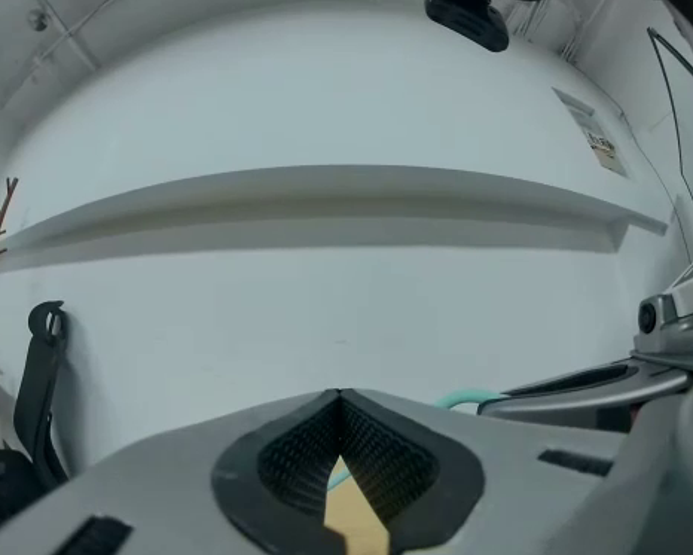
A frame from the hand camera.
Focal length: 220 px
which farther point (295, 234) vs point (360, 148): Point (295, 234)
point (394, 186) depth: 628 millimetres
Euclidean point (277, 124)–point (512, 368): 1015 millimetres
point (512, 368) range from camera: 588 millimetres
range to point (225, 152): 525 millimetres
